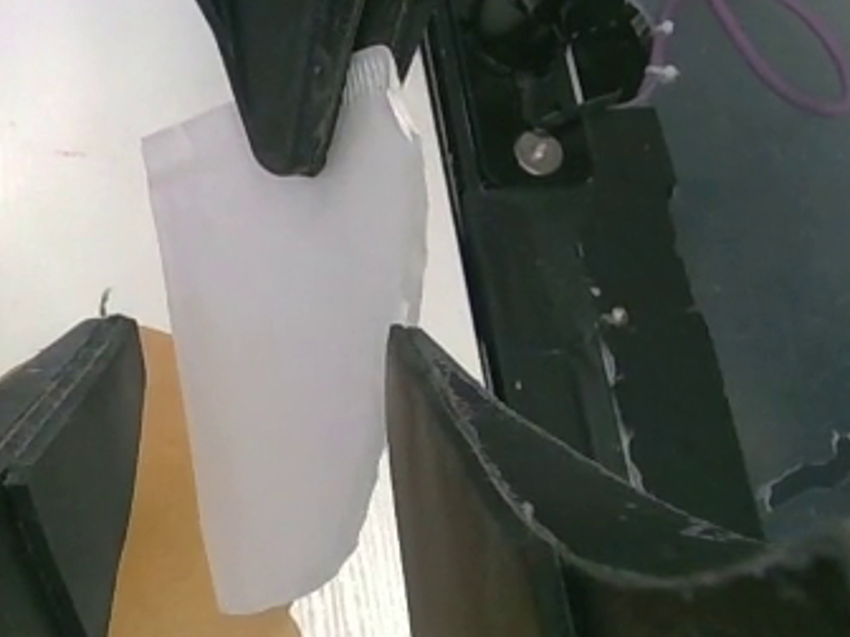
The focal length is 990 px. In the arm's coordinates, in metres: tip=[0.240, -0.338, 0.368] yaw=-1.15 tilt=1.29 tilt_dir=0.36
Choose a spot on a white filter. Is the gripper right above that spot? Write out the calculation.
White filter: at (292, 274)
Spot straight below the gripper: (216, 415)
Error right in the image ≈ 0.009 m
Error up in the image ≈ 0.020 m
Image right, in the arm's axes = (cos(yaw), sin(yaw)) = (cos(-1.15), sin(-1.15)) = (0.408, -0.913)
Image up, in the arm's axes = (-sin(yaw), cos(yaw)) = (0.913, 0.408)
Move = error right × image right + error up × image up = 0.009 × (0.408, -0.913) + 0.020 × (0.913, 0.408) = (0.022, 0.000) m
New position = tip + move = (0.240, -0.338) + (0.022, 0.000) = (0.262, -0.338) m
Distance to move = √(0.022² + 0.000²) = 0.022 m
Lined up (within 0.02 m)? 0.022 ≥ 0.02, so no
